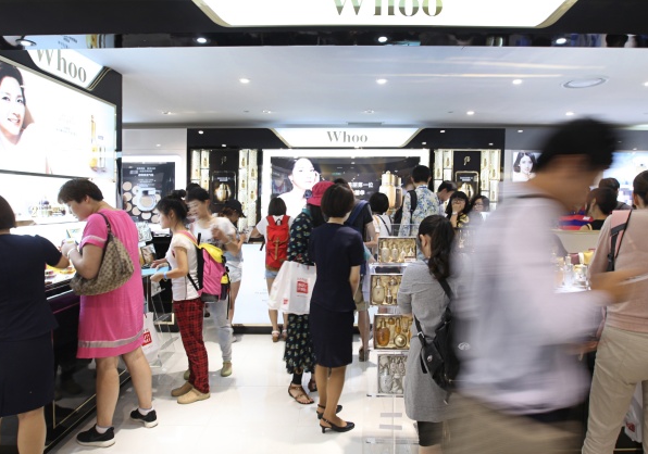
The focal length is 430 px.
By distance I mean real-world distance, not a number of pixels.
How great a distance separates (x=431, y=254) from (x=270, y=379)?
2.26m

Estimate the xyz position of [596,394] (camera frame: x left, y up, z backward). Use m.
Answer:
(-1.29, -0.80, -2.01)

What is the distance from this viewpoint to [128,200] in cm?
865

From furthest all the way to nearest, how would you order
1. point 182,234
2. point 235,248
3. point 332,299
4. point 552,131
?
point 235,248 > point 182,234 > point 332,299 > point 552,131

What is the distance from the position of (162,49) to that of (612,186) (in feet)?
13.0

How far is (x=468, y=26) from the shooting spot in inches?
81.9

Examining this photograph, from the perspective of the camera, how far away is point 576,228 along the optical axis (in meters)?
3.52

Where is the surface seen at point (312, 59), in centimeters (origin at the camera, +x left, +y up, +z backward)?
(11, 166, -419)

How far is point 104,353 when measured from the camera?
263 cm

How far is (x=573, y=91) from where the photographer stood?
5357 mm

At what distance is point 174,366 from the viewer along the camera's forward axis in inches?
157

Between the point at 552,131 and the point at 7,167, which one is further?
the point at 7,167

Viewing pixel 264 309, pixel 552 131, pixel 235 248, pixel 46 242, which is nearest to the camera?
pixel 552 131

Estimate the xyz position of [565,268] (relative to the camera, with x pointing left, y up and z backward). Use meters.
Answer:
(-1.70, -0.29, -2.99)

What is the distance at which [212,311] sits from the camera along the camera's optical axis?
11.6ft

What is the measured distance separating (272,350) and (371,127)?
5.16 m

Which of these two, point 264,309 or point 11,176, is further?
point 264,309

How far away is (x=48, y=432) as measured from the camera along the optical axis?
8.42 feet

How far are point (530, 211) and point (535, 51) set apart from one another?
338cm

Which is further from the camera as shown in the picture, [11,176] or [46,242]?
[11,176]

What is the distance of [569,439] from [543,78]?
181 inches

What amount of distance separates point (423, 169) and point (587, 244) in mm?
1702

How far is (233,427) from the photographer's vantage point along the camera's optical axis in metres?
2.90
